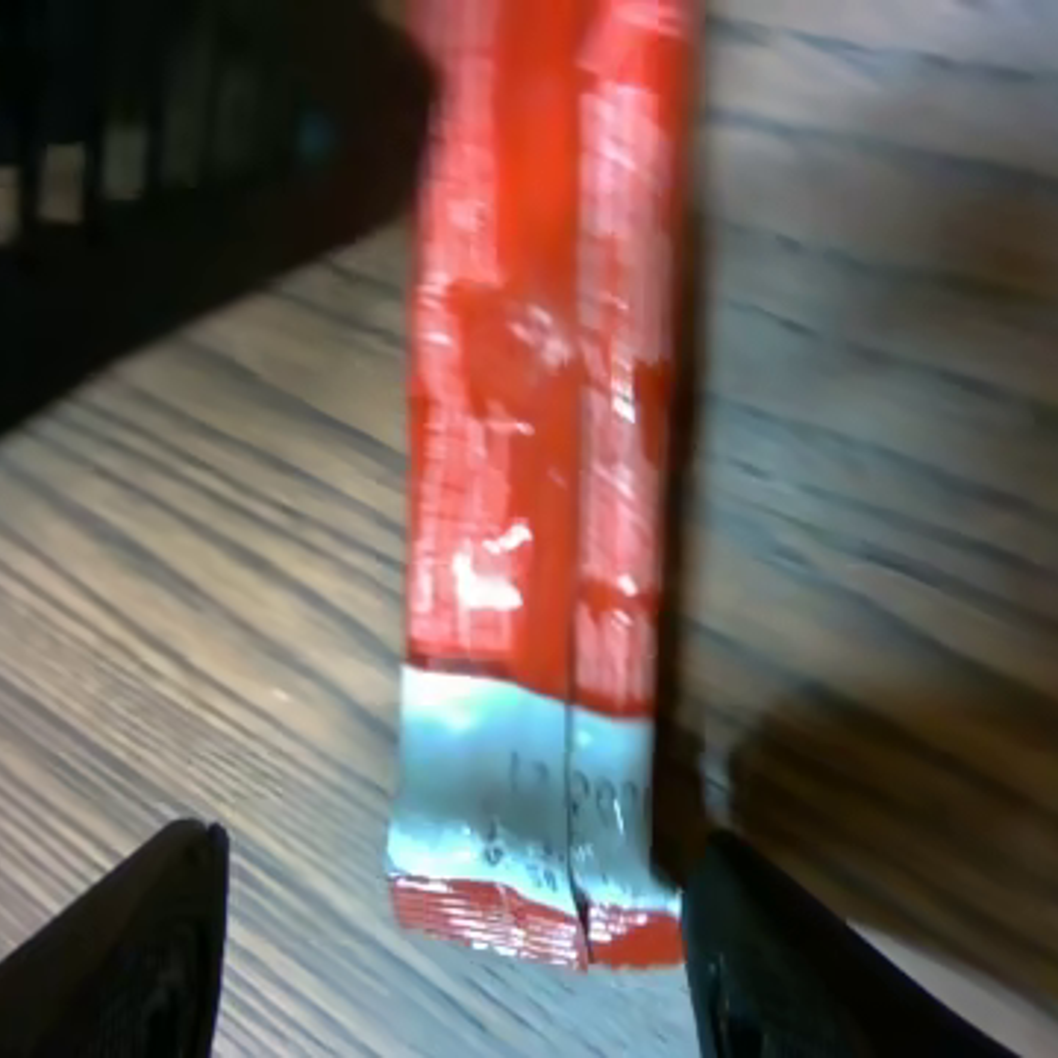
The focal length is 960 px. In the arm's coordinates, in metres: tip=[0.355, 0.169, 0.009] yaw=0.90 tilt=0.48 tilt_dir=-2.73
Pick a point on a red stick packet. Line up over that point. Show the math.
Red stick packet: at (518, 856)
Going straight down, the gripper lands at: (478, 852)
Offset right in the image ~ 0.004 m
Offset up in the image ~ 0.000 m
Image right, in the arm's axes = (cos(yaw), sin(yaw)) = (cos(0.90), sin(0.90)) = (0.622, 0.783)
Image up, in the arm's axes = (-sin(yaw), cos(yaw)) = (-0.783, 0.622)
Move = offset right * image right + offset up * image up = 0.004 * (0.622, 0.783) + 0.000 * (-0.783, 0.622) = (0.002, 0.003) m
Target = tip + move = (0.355, 0.169) + (0.002, 0.003) = (0.357, 0.172) m
Length of the move = sqrt(0.002**2 + 0.003**2) = 0.004 m
Already lined up (within 0.02 m)? 0.004 < 0.02, so yes
